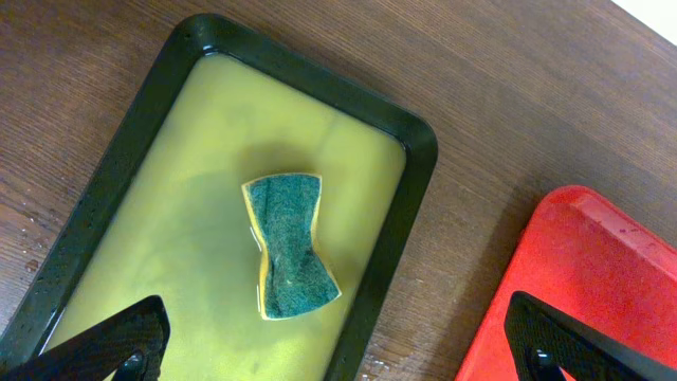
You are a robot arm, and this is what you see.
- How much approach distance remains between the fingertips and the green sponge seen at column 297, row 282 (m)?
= 0.102
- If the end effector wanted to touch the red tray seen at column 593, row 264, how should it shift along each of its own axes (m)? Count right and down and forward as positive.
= [0.231, 0.122, 0.178]
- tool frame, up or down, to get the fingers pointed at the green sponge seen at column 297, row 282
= down
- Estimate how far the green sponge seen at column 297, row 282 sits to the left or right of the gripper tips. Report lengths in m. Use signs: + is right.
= -0.026
